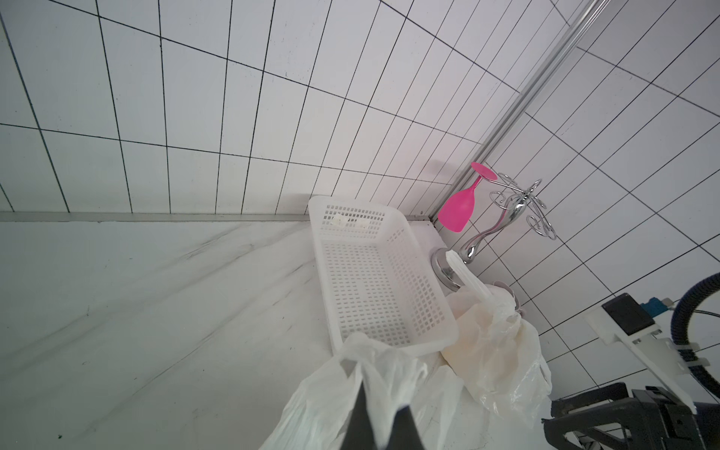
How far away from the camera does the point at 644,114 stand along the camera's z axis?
53.5 centimetres

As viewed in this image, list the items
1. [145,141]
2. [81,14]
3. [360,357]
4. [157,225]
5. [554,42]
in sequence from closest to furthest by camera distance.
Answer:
[360,357] < [81,14] < [145,141] < [157,225] < [554,42]

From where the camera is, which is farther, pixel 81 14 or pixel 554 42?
pixel 554 42

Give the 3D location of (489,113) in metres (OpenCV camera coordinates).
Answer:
(0.333, -0.302, 0.720)

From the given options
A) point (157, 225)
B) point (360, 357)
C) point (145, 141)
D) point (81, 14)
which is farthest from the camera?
point (157, 225)

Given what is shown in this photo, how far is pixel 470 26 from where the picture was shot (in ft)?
1.682

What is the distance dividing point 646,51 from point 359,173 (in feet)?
2.170

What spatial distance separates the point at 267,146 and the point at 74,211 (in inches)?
12.83

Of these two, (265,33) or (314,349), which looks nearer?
(265,33)

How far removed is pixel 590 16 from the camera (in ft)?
1.946

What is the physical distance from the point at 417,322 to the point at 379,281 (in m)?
0.126

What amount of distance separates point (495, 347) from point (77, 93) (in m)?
0.749

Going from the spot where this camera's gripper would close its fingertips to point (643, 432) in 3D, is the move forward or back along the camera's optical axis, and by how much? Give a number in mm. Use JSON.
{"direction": "forward", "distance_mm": 99}

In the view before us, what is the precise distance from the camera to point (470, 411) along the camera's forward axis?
51.0 centimetres

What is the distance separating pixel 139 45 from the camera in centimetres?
33.6

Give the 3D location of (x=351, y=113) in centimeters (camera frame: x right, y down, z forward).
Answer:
(-4.4, -22.6, 53.9)

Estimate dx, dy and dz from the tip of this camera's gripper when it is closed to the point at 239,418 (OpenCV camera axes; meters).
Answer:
(-0.184, 0.196, 0.250)

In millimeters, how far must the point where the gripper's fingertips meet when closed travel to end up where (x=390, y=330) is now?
481

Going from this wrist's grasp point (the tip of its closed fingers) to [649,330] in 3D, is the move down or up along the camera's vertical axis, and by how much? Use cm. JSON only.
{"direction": "down", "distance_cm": 3.9}

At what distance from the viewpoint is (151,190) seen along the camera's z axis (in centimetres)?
47.0

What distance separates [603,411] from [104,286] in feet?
2.012

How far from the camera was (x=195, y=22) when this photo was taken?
1.127 ft

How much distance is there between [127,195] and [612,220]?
1.000 meters

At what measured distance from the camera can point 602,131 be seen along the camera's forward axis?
0.588m

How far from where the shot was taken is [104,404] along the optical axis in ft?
0.977

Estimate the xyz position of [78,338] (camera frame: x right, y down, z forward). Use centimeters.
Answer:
(-37.6, 13.4, 32.2)

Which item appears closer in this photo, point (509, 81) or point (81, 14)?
point (81, 14)
